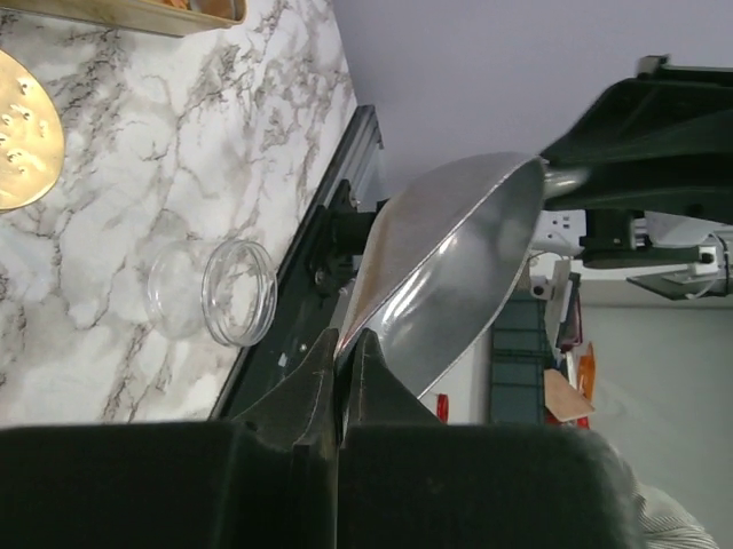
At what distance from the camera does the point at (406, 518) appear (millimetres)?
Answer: 29 millimetres
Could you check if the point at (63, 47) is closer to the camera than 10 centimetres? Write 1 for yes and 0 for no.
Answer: 0
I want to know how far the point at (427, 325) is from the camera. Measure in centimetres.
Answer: 20.1 centimetres
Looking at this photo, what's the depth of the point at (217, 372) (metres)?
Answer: 0.407 metres
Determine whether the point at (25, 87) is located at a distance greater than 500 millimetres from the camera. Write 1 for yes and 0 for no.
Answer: 0
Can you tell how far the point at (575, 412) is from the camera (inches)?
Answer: 90.4 inches
